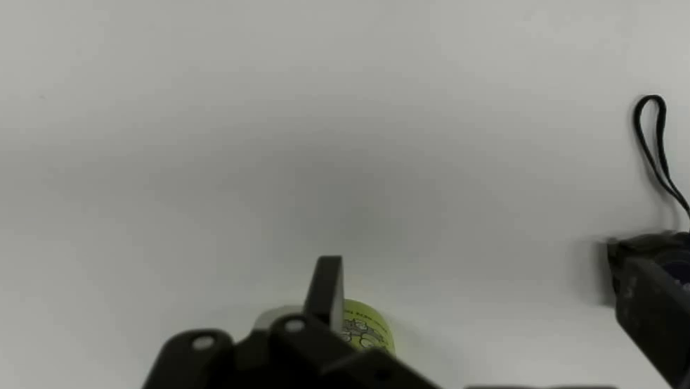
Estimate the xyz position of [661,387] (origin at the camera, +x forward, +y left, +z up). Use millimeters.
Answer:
(389, -254, -155)

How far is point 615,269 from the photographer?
342mm

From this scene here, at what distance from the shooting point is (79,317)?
1.216 ft

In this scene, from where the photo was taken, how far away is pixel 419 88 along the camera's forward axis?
326mm

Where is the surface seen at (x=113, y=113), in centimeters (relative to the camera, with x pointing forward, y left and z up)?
(33.2, 14.1, 4.9)

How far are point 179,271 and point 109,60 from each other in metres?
0.139

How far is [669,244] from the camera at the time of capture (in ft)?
1.087

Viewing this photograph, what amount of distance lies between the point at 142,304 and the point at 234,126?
5.62 inches

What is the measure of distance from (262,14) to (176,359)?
0.831ft

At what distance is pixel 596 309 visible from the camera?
1.212 feet

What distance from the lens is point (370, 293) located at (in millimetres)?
365

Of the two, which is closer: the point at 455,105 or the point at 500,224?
the point at 455,105

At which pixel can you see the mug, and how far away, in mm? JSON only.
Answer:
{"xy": [369, 326], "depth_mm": 345}

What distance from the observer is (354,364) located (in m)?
0.093

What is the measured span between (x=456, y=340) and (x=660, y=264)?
0.492 ft

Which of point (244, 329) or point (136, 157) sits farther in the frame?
point (244, 329)

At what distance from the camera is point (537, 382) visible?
0.388 meters

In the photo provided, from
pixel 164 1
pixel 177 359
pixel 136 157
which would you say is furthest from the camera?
pixel 136 157
